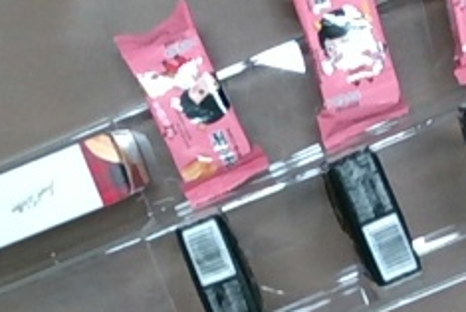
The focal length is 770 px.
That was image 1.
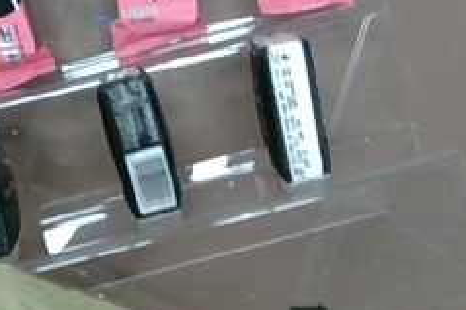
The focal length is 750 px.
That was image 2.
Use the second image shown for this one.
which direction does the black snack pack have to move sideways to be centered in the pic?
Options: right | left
right
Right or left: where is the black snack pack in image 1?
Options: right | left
right
